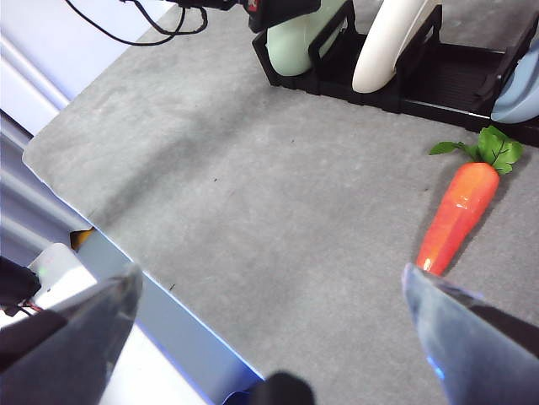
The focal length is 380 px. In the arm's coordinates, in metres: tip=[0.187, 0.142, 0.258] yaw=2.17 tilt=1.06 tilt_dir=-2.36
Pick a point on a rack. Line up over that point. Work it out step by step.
Rack: at (421, 84)
Where the gripper would land: below the image
Error right in the image ≈ 0.125 m
Error up in the image ≈ 0.355 m
Image right, in the arm's axes = (cos(yaw), sin(yaw)) = (cos(2.17), sin(2.17)) = (-0.564, 0.826)
Image up, in the arm's axes = (-sin(yaw), cos(yaw)) = (-0.826, -0.564)
Move = error right × image right + error up × image up = 0.125 × (-0.564, 0.826) + 0.355 × (-0.826, -0.564) = (-0.364, -0.097) m
Goal = tip + move = (0.187, 0.142) + (-0.364, -0.097) = (-0.177, 0.045) m
Length of the move = √((-0.364)² + (-0.097)²) = 0.377 m
Already lined up (within 0.02 m)? 0.377 ≥ 0.02, so no
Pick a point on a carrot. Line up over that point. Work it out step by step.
Carrot: at (459, 207)
Where the gripper would land: below the image
Error right in the image ≈ 0.116 m
Error up in the image ≈ 0.156 m
Image right, in the arm's axes = (cos(yaw), sin(yaw)) = (cos(2.17), sin(2.17)) = (-0.564, 0.826)
Image up, in the arm's axes = (-sin(yaw), cos(yaw)) = (-0.826, -0.564)
Move = error right × image right + error up × image up = 0.116 × (-0.564, 0.826) + 0.156 × (-0.826, -0.564) = (-0.194, 0.008) m
Goal = tip + move = (0.187, 0.142) + (-0.194, 0.008) = (-0.007, 0.150) m
Length of the move = √((-0.194)² + 0.008²) = 0.194 m
Already lined up (within 0.02 m)? 0.194 ≥ 0.02, so no
